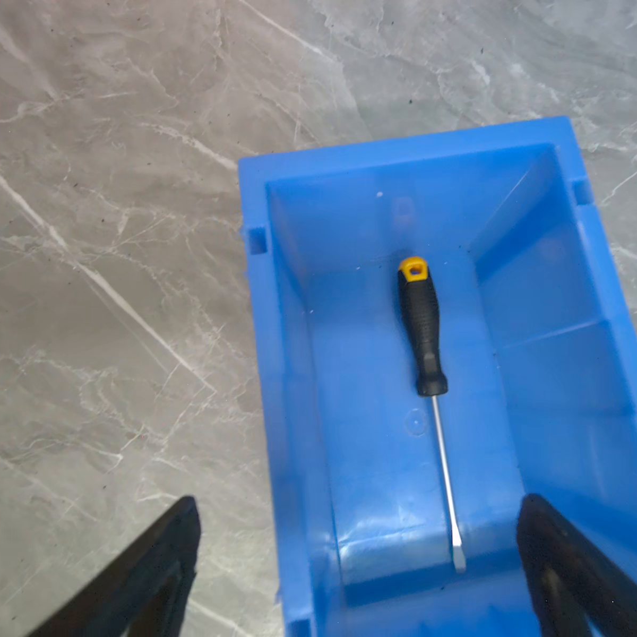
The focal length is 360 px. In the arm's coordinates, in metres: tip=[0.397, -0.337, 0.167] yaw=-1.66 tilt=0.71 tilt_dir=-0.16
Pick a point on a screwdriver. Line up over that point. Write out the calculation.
Screwdriver: pixel (422, 330)
Spot straight below the gripper: (347, 452)
Error right in the image ≈ 0.048 m
Error up in the image ≈ 0.073 m
Image right, in the arm's axes = (cos(yaw), sin(yaw)) = (cos(-1.66), sin(-1.66)) = (-0.089, -0.996)
Image up, in the arm's axes = (-sin(yaw), cos(yaw)) = (0.996, -0.089)
Move = error right × image right + error up × image up = 0.048 × (-0.089, -0.996) + 0.073 × (0.996, -0.089) = (0.068, -0.054) m
Goal = tip + move = (0.397, -0.337) + (0.068, -0.054) = (0.465, -0.391) m
Length of the move = √(0.068² + (-0.054)²) = 0.087 m
Already lined up (within 0.02 m)? 0.087 ≥ 0.02, so no
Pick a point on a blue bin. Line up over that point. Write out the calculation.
Blue bin: pixel (576, 386)
Spot straight below the gripper: (347, 452)
Error right in the image ≈ 0.108 m
Error up in the image ≈ 0.036 m
Image right, in the arm's axes = (cos(yaw), sin(yaw)) = (cos(-1.66), sin(-1.66)) = (-0.089, -0.996)
Image up, in the arm's axes = (-sin(yaw), cos(yaw)) = (0.996, -0.089)
Move = error right × image right + error up × image up = 0.108 × (-0.089, -0.996) + 0.036 × (0.996, -0.089) = (0.026, -0.111) m
Goal = tip + move = (0.397, -0.337) + (0.026, -0.111) = (0.423, -0.448) m
Length of the move = √(0.026² + (-0.111)²) = 0.114 m
Already lined up (within 0.02 m)? 0.114 ≥ 0.02, so no
